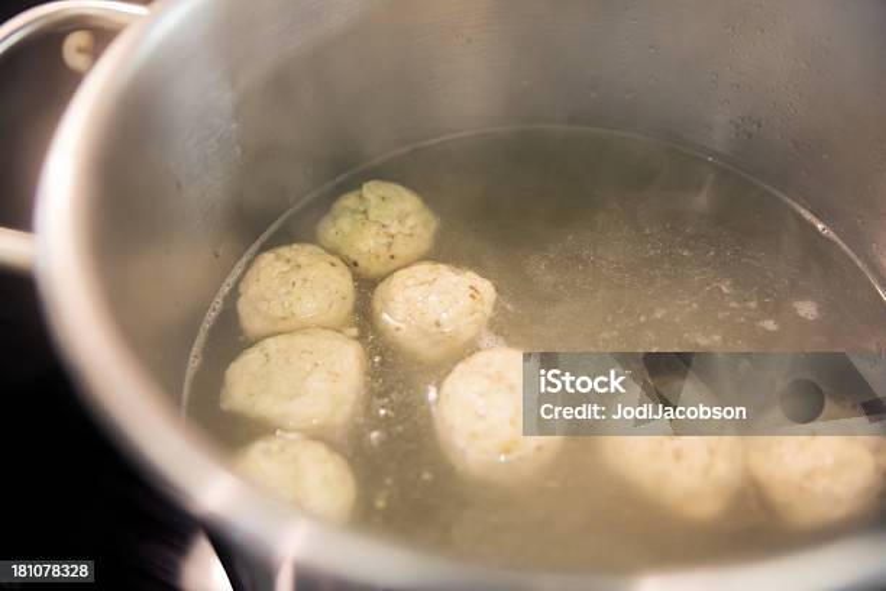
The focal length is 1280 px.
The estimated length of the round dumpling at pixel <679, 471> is 4.3 centimetres.
